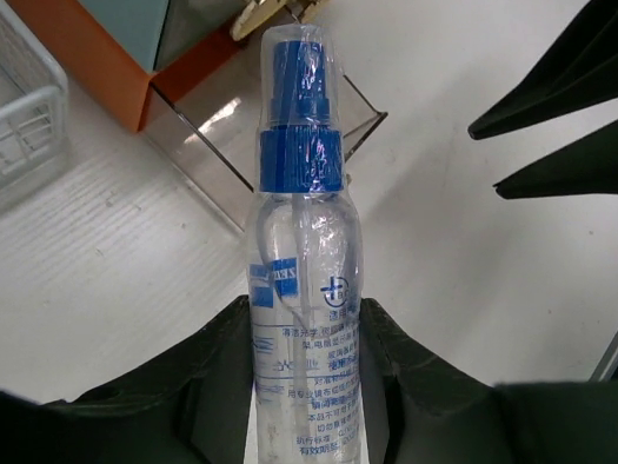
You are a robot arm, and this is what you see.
Depth of the spot at pixel (x=391, y=151) from the viewer in inches? A rough figure will do. Leave out the unit.
13
I'd like to know the distance between the spot at pixel (x=121, y=40) and the spot at pixel (x=391, y=151). In inches, please. A rough figure will do. Leave out the unit.
8
What's the depth to the spot at pixel (x=103, y=48) in inches? A rough figure will do. Leave out the unit.
7
From the camera's point of view, which is nearer: the spot at pixel (x=65, y=322) or the spot at pixel (x=426, y=239)?
spot at pixel (x=65, y=322)
What distance is there between the spot at pixel (x=65, y=322) and the spot at pixel (x=103, y=48) in inches? A rough figure will do. Leave out the unit.
5
Verify: the spot at pixel (x=280, y=298) has smaller depth from the camera than the spot at pixel (x=517, y=242).
Yes
